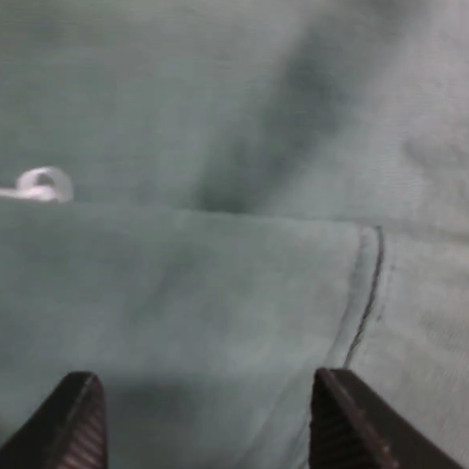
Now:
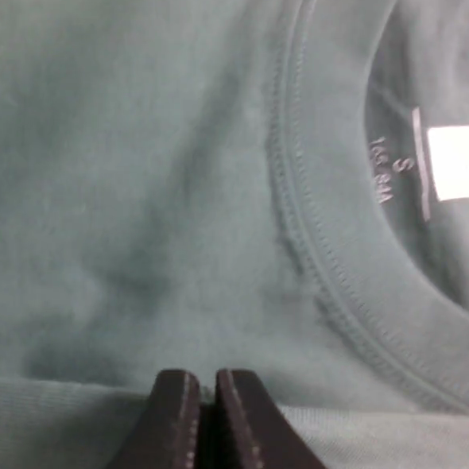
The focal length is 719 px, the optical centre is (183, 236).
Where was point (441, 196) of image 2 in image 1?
out of view
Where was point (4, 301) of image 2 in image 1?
out of view
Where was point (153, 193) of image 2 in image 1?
out of view
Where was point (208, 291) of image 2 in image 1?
[461, 21]
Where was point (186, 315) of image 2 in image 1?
[426, 48]
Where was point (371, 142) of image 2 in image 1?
out of view
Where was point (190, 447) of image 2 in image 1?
on the gripper
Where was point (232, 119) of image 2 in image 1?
out of view
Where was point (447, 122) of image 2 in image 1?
out of view
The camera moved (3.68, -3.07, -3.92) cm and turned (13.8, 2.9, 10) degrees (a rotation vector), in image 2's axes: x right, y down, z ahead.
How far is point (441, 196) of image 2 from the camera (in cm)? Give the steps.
In image 1: out of view, so can't triangulate
Estimated depth ≈ 20.8 cm
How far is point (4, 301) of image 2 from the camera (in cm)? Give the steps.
In image 1: out of view, so can't triangulate
Estimated depth ≈ 18.9 cm
